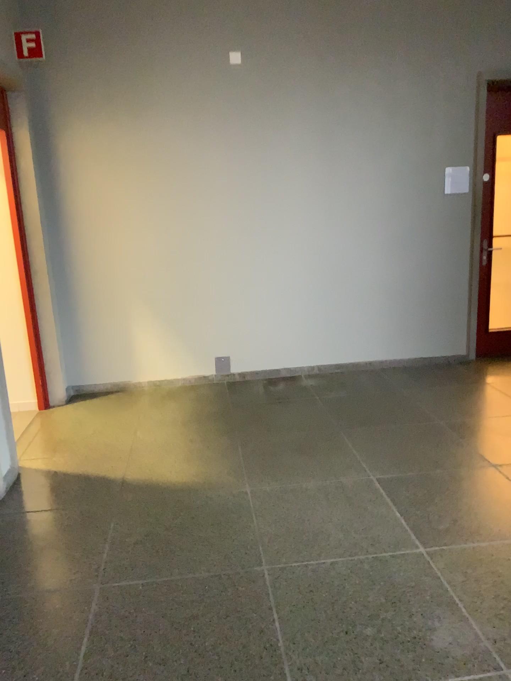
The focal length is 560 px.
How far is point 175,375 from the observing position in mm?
4926

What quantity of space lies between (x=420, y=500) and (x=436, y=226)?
112 inches

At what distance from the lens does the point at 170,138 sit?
4.50 metres

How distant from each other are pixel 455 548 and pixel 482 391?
212 centimetres

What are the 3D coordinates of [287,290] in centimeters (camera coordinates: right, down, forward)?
(29, -37, 488)

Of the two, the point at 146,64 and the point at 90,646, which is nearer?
the point at 90,646

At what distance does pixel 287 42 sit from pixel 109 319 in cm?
266

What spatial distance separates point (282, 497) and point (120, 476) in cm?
97

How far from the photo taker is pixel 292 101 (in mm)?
4555

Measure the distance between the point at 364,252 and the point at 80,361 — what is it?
262cm

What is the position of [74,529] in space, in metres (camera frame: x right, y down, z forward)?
(-0.86, 0.94, 2.69)

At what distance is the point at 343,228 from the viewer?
482 centimetres

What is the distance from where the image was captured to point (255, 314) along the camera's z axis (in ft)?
16.1

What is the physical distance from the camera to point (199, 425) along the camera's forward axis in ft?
13.0

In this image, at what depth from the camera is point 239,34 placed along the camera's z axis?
174 inches

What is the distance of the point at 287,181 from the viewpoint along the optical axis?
15.4 feet

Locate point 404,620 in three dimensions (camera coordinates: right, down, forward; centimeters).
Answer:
(54, 103, 202)

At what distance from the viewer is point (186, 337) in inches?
192

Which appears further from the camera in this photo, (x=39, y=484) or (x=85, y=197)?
(x=85, y=197)

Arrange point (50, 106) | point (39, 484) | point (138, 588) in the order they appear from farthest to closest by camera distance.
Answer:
1. point (50, 106)
2. point (39, 484)
3. point (138, 588)

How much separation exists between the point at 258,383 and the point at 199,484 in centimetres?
179

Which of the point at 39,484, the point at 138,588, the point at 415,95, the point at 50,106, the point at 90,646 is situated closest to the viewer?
the point at 90,646

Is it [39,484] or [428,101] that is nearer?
[39,484]
